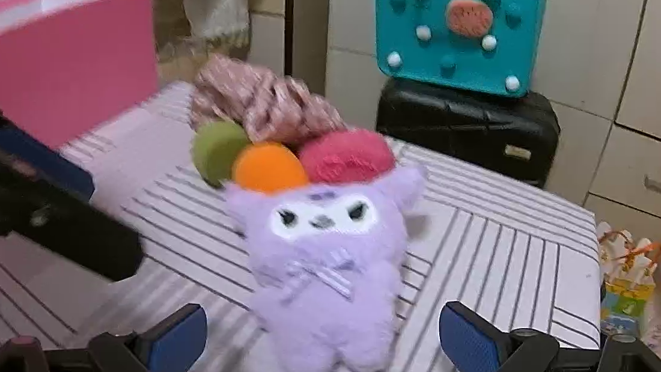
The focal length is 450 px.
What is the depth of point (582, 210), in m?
0.285
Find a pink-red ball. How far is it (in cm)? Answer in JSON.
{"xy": [344, 154], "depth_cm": 25.2}
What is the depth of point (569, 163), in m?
0.909
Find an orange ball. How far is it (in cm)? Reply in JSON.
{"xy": [270, 166], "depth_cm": 24.0}
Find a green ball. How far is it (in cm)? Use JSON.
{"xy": [217, 150], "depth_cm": 26.3}
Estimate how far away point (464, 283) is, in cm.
22.1
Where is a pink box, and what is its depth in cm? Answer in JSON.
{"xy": [53, 64], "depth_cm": 27.4}
